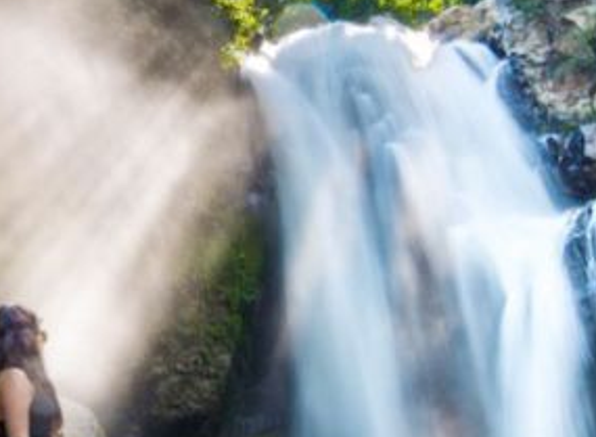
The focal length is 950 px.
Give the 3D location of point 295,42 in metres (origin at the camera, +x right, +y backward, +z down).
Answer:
(-0.06, -24.04, -4.40)

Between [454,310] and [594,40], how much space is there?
31.2ft

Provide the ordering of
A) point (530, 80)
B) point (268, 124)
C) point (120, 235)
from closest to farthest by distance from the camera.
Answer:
1. point (120, 235)
2. point (268, 124)
3. point (530, 80)

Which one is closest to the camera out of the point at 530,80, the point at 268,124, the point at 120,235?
the point at 120,235

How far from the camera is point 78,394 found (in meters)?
13.9

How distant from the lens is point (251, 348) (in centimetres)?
1705

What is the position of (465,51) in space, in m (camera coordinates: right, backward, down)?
(4.36, -25.00, -4.35)

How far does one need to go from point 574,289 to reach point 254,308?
5.53 m

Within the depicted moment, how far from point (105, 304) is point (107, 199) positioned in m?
1.66

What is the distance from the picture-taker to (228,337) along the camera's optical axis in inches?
621

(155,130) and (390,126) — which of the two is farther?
(390,126)

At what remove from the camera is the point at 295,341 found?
17511 millimetres

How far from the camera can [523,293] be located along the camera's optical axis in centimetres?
1645

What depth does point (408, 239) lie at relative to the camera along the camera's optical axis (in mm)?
18418

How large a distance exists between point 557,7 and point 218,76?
10703 millimetres

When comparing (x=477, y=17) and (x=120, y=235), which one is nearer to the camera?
(x=120, y=235)

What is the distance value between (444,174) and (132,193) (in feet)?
25.7

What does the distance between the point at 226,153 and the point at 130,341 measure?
438cm

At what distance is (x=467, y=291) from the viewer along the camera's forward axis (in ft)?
56.0

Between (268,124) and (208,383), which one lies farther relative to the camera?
(268,124)

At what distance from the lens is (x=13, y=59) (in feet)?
45.9

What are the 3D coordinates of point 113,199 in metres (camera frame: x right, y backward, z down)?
(-2.89, -14.87, -0.29)

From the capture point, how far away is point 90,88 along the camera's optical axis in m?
15.2
